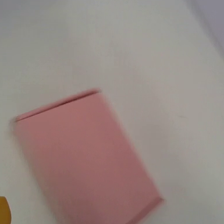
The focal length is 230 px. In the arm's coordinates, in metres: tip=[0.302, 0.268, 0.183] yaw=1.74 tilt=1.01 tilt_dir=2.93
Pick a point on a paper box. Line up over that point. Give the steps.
Paper box: pixel (85, 167)
Spot straight below the gripper: (43, 221)
Error right in the picture ≈ 0.038 m
Error up in the picture ≈ 0.057 m
Picture right, in the arm's axes = (cos(yaw), sin(yaw)) = (cos(1.74), sin(1.74)) = (-0.168, 0.986)
Picture up, in the arm's axes = (-sin(yaw), cos(yaw)) = (-0.986, -0.168)
Move = error right × picture right + error up × picture up = 0.038 × (-0.168, 0.986) + 0.057 × (-0.986, -0.168) = (-0.063, 0.028) m
New position = tip + move = (0.302, 0.268) + (-0.063, 0.028) = (0.239, 0.296) m
Distance to move = √((-0.063)² + 0.028²) = 0.069 m
Lined up before moving (within 0.02 m)? 0.069 ≥ 0.02, so no
